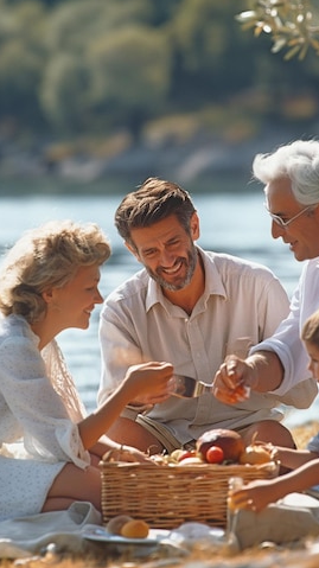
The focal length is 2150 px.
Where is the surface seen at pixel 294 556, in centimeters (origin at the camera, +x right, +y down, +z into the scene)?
(32, 64, 504)

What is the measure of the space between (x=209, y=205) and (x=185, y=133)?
2175 centimetres

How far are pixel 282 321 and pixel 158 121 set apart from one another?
71.1 metres

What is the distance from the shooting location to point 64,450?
7.80m

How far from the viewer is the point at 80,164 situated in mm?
76544

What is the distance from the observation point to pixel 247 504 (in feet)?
22.6

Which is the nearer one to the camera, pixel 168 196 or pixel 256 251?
pixel 168 196

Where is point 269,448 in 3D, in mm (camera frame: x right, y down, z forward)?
(389, 581, 7576)

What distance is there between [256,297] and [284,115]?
68004 mm

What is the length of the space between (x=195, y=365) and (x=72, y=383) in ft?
1.96

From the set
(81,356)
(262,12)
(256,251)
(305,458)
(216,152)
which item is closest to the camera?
(305,458)

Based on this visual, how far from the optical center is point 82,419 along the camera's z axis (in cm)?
844

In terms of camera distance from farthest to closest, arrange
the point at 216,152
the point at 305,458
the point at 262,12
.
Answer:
the point at 216,152 > the point at 262,12 > the point at 305,458

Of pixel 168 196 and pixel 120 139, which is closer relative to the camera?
pixel 168 196

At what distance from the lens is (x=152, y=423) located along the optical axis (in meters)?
8.79

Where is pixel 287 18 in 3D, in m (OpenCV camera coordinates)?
(0.74, -1.54, 12.48)

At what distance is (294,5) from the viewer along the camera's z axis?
1205 centimetres

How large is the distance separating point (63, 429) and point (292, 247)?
48.3 inches

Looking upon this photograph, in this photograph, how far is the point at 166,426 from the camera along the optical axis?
882cm

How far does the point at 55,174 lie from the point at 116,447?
221ft

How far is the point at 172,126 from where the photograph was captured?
77722mm

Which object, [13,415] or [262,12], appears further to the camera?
[262,12]

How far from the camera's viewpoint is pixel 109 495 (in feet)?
24.8
